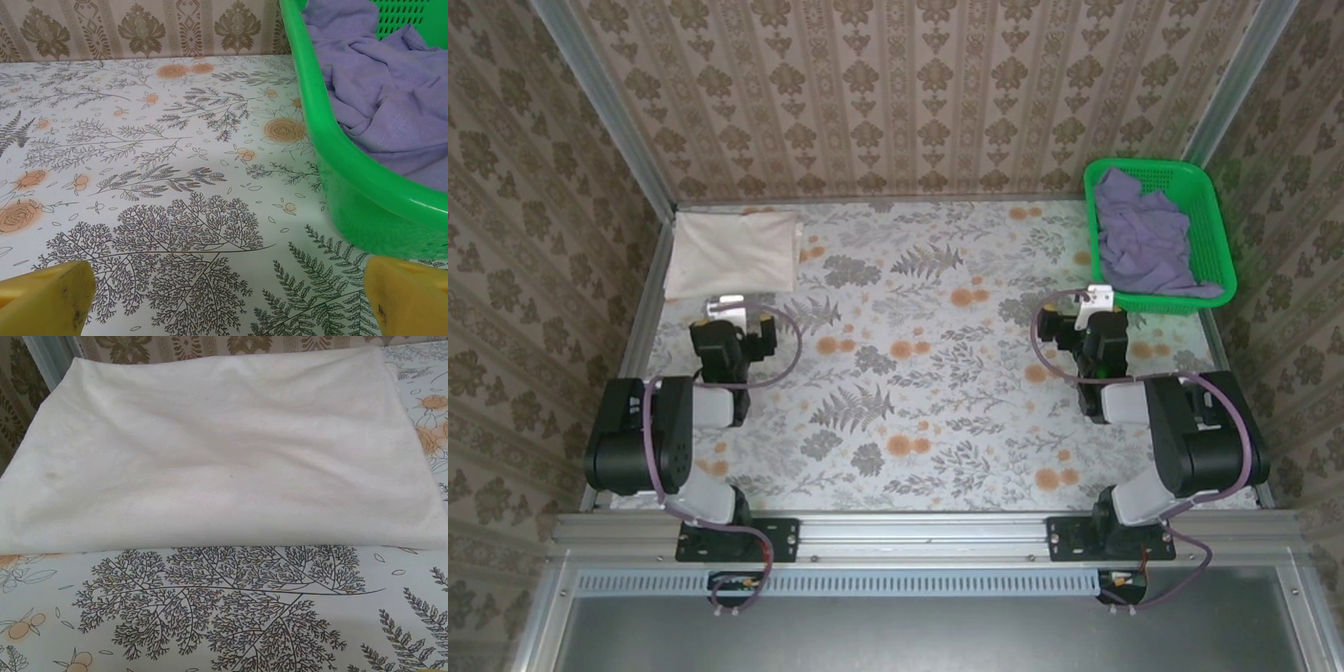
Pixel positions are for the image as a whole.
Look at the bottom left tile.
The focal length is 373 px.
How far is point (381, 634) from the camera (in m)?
0.167
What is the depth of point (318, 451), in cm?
22.4
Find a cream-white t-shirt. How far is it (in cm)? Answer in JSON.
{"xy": [212, 448], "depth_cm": 23.9}
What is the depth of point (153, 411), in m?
0.291
